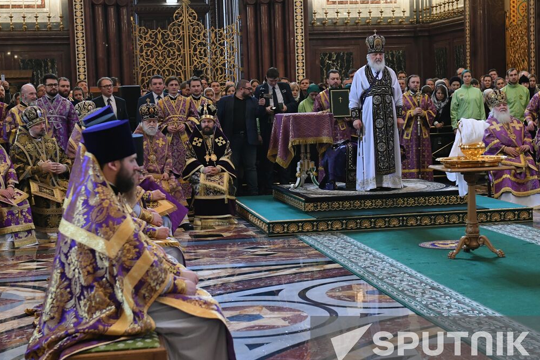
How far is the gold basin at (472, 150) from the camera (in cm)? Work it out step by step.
Edges: (460, 149), (485, 149)
Actual size ≈ 21.5 cm
Size in the image = 485 − 460 = 25 px
Focal length ≈ 820 px
Distance from the camera = focal length × actual size ÷ size in the image = 820 × 21.5 ÷ 25 = 705.2 cm
